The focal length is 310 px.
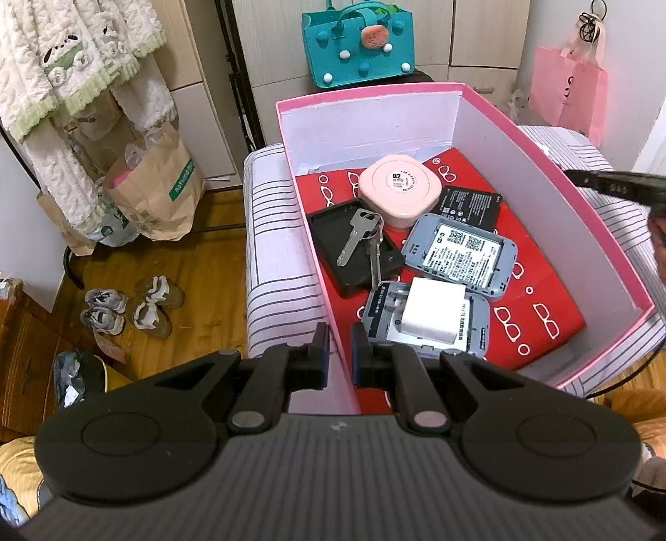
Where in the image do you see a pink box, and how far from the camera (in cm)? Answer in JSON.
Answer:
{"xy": [582, 199], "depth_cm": 17.8}

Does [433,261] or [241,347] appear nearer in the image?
[433,261]

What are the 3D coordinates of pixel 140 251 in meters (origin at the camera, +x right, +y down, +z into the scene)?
(-0.878, -0.025, 1.216)

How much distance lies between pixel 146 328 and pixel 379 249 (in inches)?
39.82

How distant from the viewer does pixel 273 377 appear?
7.5cm

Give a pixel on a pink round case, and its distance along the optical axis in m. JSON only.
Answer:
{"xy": [397, 186], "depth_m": 0.293}

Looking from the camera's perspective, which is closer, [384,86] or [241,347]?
[384,86]

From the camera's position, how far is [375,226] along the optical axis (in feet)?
0.907

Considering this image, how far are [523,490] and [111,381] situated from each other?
3.163 ft

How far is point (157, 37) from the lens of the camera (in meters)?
0.636

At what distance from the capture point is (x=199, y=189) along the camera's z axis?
1071mm

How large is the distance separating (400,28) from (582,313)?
823 millimetres

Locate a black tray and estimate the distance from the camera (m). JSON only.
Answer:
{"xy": [333, 244], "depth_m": 0.277}

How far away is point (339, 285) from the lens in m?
0.252

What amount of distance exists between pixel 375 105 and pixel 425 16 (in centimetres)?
84.9

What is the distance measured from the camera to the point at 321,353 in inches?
3.89

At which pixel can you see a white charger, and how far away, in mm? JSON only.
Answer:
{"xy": [433, 311], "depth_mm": 209}

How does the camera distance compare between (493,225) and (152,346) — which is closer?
(493,225)

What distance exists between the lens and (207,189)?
1.331m

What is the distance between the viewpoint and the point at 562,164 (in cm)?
37.4

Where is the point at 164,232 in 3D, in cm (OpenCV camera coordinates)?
(-60.0, -8.4, 97.9)

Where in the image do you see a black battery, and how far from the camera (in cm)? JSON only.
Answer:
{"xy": [470, 205], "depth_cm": 28.4}
